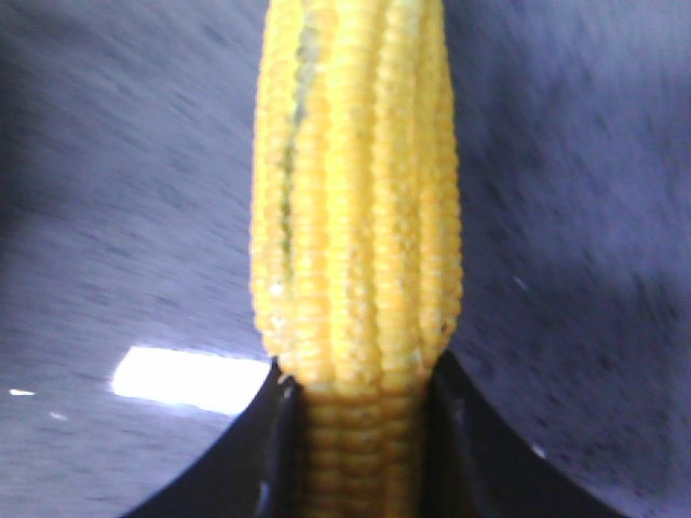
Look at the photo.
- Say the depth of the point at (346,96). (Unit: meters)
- 0.095 meters
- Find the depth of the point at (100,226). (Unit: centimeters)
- 20.0 centimeters
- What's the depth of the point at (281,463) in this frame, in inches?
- 3.0 inches
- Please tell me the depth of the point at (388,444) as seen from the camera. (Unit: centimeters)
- 9.3 centimeters
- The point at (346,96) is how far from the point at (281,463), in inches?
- 2.4 inches
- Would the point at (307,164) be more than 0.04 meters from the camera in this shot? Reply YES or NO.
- YES
